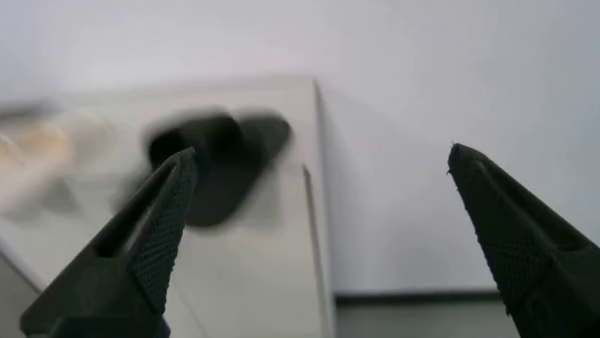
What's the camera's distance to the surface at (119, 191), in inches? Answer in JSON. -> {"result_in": 20.9}
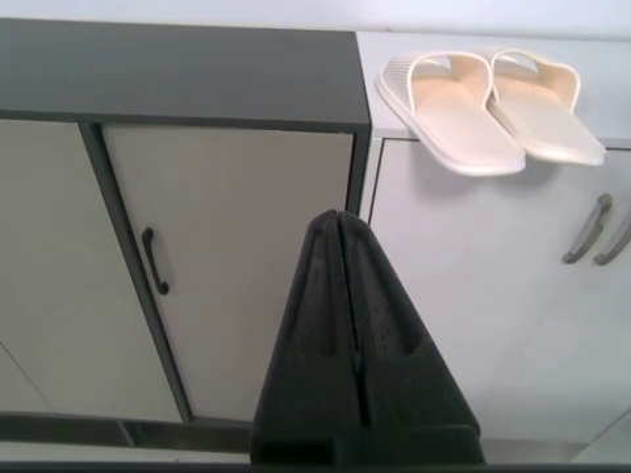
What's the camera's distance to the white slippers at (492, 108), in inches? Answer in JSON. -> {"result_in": 13.7}
